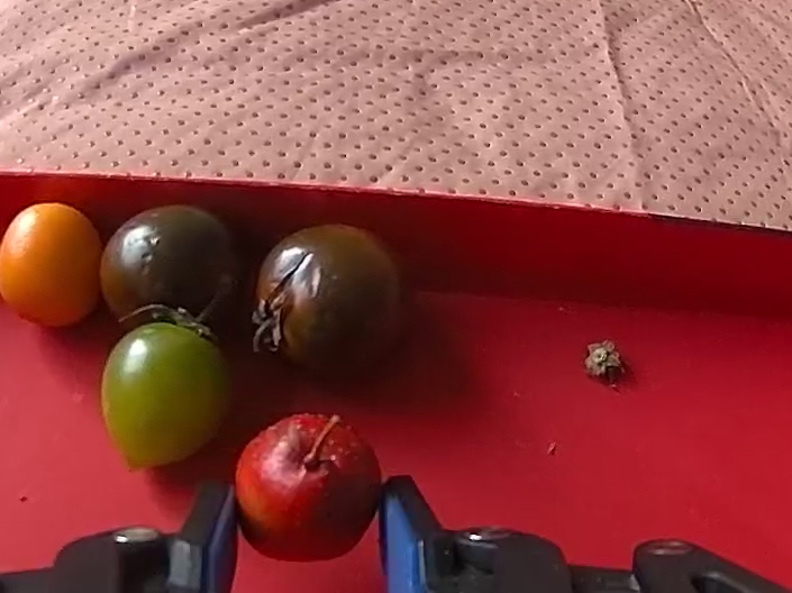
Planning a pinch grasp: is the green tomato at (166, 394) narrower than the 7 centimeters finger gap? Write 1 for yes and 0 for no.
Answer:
1
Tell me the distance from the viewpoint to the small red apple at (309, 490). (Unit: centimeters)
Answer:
Close to 14 centimeters.
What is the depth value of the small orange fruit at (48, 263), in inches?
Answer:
Approximately 8 inches.
